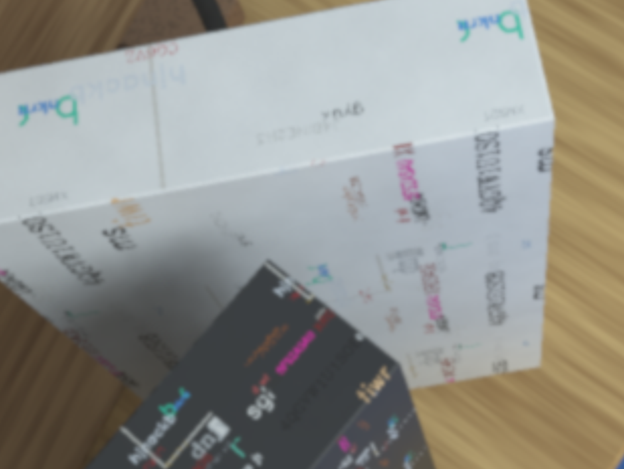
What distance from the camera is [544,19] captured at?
72.2cm

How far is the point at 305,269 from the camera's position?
0.474m

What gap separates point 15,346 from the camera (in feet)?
2.285

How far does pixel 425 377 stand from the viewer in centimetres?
64.4

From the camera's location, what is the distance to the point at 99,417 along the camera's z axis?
676 millimetres

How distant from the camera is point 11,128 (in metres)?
0.406

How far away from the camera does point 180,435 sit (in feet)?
1.258

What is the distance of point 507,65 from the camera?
38.9cm
